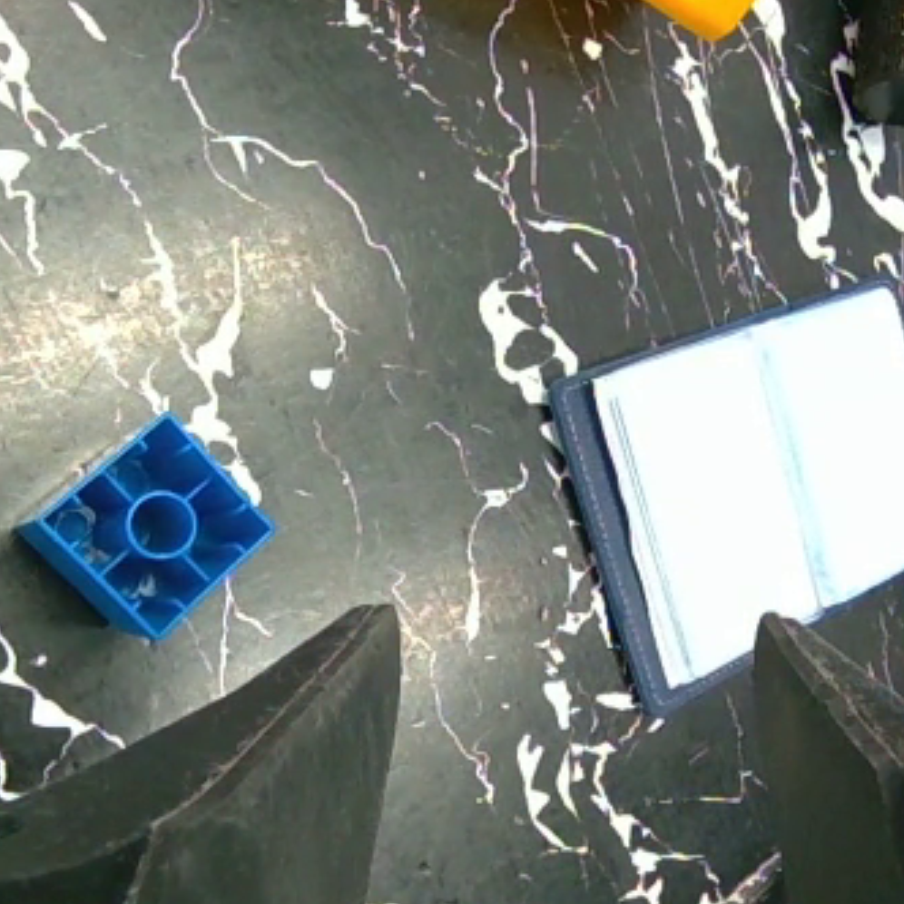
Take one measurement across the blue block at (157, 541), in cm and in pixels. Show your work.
Real size ≈ 3.2 cm
Endpoints: (92, 471), (205, 593)
Size in pixels = √((205 − 92)² + (593 − 471)²) = 166 px
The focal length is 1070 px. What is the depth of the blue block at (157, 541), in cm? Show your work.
Depth = focal length × real size ÷ size in pixels = 1070 × 3.2 ÷ 166 = 20.6 cm
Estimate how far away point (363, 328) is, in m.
0.276
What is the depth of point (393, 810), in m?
0.274
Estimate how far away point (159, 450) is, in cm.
21.0
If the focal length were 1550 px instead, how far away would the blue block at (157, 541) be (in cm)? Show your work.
Depth = focal length × real size ÷ size in pixels = 1550 × 3.2 ÷ 166 = 29.9 cm
